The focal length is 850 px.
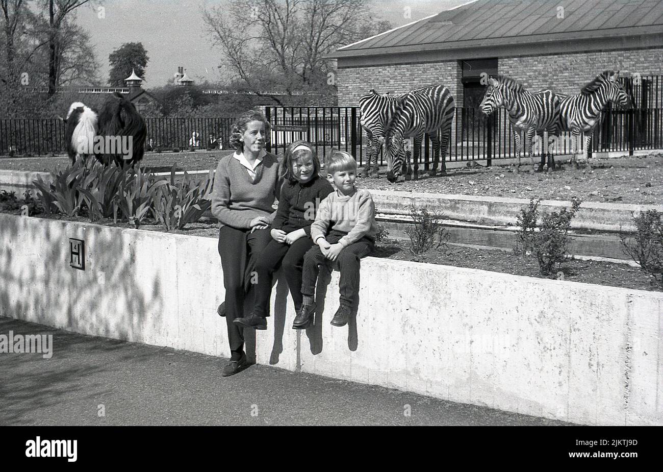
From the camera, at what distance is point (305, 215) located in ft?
20.9

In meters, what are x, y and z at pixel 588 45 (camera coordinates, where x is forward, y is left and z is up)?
(30.25, -9.15, 6.78)

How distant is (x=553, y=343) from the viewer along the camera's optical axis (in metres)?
5.14

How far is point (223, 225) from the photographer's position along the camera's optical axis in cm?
698

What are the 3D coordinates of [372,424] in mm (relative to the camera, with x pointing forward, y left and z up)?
(5273, -252, -1172)

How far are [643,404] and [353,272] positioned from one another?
2078 millimetres

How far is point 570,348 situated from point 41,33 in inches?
1766

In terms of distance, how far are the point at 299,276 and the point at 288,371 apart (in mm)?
814

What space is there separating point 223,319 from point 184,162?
17.2 m

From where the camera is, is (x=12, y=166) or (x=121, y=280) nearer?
(x=121, y=280)

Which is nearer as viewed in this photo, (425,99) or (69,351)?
(69,351)

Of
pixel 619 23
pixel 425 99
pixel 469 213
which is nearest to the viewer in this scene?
pixel 469 213

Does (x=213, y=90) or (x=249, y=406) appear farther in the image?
(x=213, y=90)

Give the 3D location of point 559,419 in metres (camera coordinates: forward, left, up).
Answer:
(5.18, -1.39, -1.12)

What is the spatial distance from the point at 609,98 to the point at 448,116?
4.53 meters

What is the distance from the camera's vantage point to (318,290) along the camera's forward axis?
6.21 m

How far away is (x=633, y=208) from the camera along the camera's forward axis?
9.68 metres

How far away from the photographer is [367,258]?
19.8ft

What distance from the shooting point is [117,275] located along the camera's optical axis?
7.66 m

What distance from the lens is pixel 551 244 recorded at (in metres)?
5.95

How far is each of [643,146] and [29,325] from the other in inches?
782

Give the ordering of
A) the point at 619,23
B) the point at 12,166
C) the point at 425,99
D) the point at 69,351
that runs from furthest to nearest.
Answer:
1. the point at 619,23
2. the point at 12,166
3. the point at 425,99
4. the point at 69,351

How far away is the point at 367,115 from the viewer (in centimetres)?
1595
